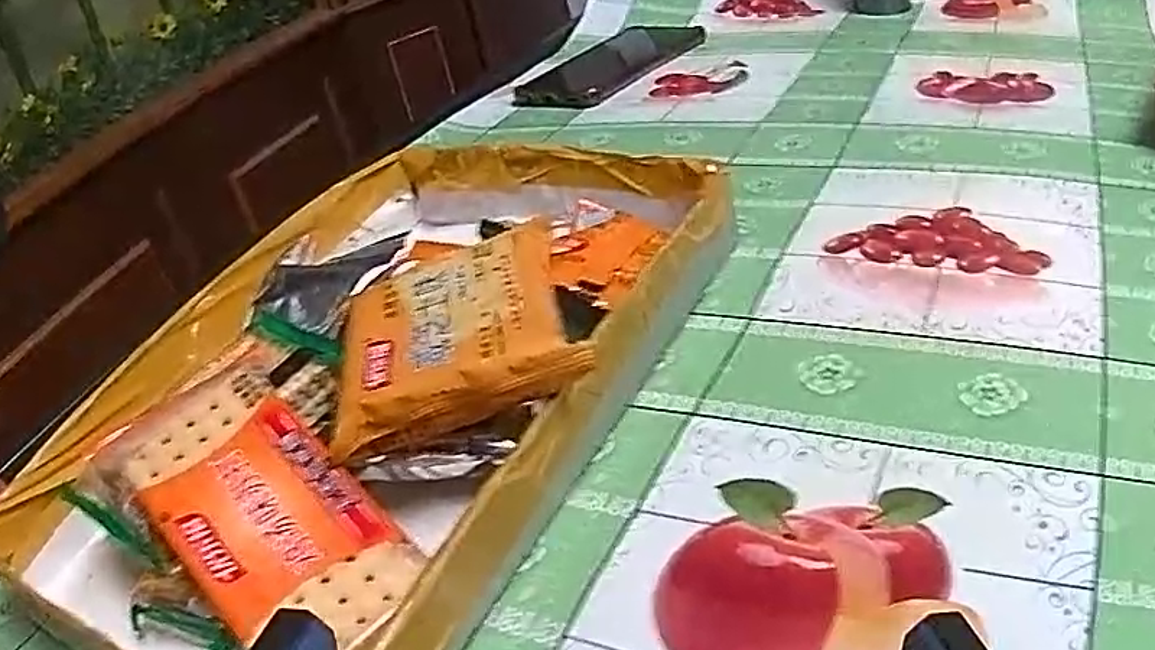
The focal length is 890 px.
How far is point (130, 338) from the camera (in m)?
1.114
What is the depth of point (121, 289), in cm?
109.4
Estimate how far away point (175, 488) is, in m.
0.240
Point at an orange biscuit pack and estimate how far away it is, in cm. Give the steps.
Location: (458, 338)
Endpoints: (341, 380), (556, 304)
Size in the image = √((556 - 341)² + (380 - 304)²) = 228 px
Physical size ≈ 7.0 cm
Depth = focal length × physical size / size in the image = 890 × 7.0 / 228 = 27.3 cm
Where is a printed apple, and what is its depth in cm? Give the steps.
Location: (754, 592)
Endpoints: (659, 577), (941, 593)
Size in the image = √((941 - 659)² + (593 - 577)²) = 282 px
Physical size ≈ 7.9 cm
Depth = focal length × physical size / size in the image = 890 × 7.9 / 282 = 24.9 cm
